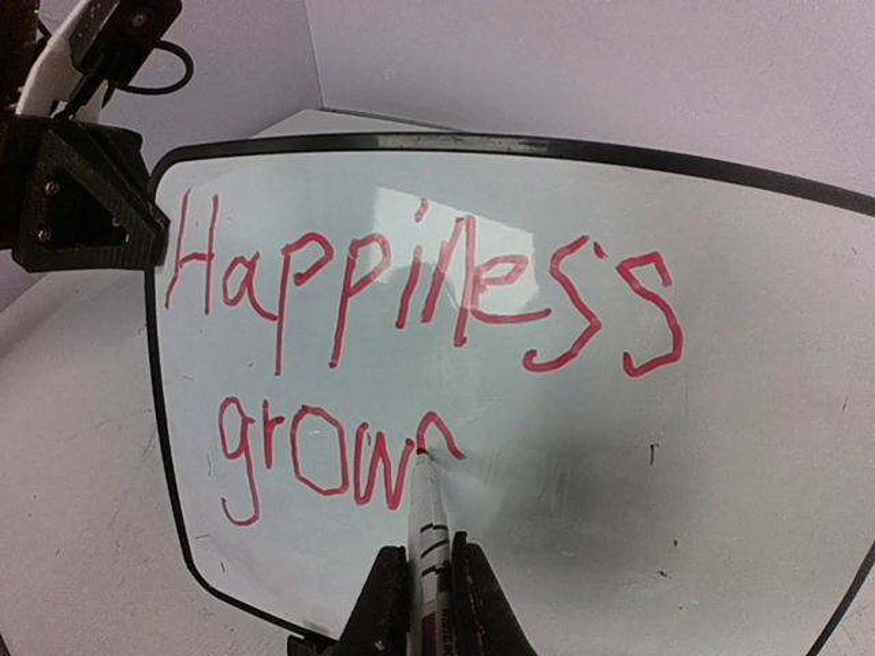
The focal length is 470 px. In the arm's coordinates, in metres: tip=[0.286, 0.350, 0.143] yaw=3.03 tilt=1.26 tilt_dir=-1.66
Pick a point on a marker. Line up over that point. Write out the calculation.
Marker: pixel (429, 638)
Going straight down, the gripper lands at: (455, 644)
Offset right in the picture ≈ 0.000 m
Offset up in the picture ≈ -0.020 m
Picture right, in the arm's axes = (cos(yaw), sin(yaw)) = (cos(3.03), sin(3.03)) = (-0.994, 0.111)
Picture up, in the arm's axes = (-sin(yaw), cos(yaw)) = (-0.111, -0.994)
Move = offset right × picture right + offset up × picture up = 0.000 × (-0.994, 0.111) + (-0.020) × (-0.111, -0.994) = (0.002, 0.020) m
Goal = tip + move = (0.286, 0.350) + (0.002, 0.020) = (0.288, 0.370) m
Length of the move = √(0.002² + 0.020²) = 0.02010 m
Lined up before moving (within 0.02 m)? 0.02010 ≥ 0.02, so no
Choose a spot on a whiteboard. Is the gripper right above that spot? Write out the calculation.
Whiteboard: pixel (621, 338)
Going straight down, the gripper lands at: (455, 644)
Offset right in the picture ≈ 0.051 m
Offset up in the picture ≈ 0.053 m
Picture right, in the arm's axes = (cos(yaw), sin(yaw)) = (cos(3.03), sin(3.03)) = (-0.994, 0.111)
Picture up, in the arm's axes = (-sin(yaw), cos(yaw)) = (-0.111, -0.994)
Move = offset right × picture right + offset up × picture up = 0.051 × (-0.994, 0.111) + 0.053 × (-0.111, -0.994) = (-0.057, -0.047) m
Goal = tip + move = (0.286, 0.350) + (-0.057, -0.047) = (0.229, 0.303) m
Length of the move = √((-0.057)² + (-0.047)²) = 0.074 m
Lined up (within 0.02 m)? 0.074 ≥ 0.02, so no
